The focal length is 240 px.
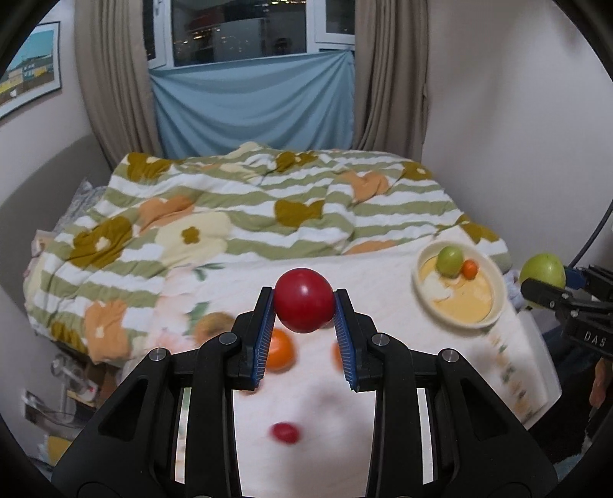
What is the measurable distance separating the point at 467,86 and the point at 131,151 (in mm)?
1913

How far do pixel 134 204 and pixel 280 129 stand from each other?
1.008 metres

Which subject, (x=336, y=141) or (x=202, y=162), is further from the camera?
(x=336, y=141)

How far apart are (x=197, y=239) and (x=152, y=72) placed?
124.0cm

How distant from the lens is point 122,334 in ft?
1.551

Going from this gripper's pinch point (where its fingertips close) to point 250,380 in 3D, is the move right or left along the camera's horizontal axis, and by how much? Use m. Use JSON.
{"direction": "left", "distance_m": 0.017}

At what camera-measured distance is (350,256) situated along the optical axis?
17.72 inches

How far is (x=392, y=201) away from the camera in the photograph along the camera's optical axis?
2.980 ft

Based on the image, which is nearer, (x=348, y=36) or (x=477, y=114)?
(x=477, y=114)

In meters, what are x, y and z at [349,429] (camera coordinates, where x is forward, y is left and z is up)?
(0.209, -0.055, -0.236)

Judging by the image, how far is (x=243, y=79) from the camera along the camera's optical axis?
1178 millimetres

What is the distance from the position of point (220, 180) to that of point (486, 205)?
117.9 cm

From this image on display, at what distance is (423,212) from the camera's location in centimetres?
83.7

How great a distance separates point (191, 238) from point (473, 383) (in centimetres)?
79.3

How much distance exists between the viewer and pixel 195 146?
1397 mm

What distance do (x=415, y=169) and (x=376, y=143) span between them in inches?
15.59

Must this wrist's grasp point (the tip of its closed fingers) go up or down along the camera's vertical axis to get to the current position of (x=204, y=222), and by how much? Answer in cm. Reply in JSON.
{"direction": "up", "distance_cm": 7.7}

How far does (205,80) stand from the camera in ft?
3.711

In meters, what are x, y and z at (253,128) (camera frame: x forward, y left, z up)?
(1.393, 0.330, 0.692)

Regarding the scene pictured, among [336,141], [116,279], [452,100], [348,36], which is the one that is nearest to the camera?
[116,279]

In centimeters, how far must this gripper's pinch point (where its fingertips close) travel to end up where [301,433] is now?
21.8

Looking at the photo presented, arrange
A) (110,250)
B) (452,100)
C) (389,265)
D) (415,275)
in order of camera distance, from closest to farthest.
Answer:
(415,275) → (389,265) → (110,250) → (452,100)

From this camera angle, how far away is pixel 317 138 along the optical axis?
1.496 metres

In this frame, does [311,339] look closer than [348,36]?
Yes

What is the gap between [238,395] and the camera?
0.247 m

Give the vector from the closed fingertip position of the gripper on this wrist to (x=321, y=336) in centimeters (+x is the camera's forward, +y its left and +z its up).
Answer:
(18.6, -2.5, -11.0)

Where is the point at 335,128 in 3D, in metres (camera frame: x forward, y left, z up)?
(1.464, -0.208, 0.719)
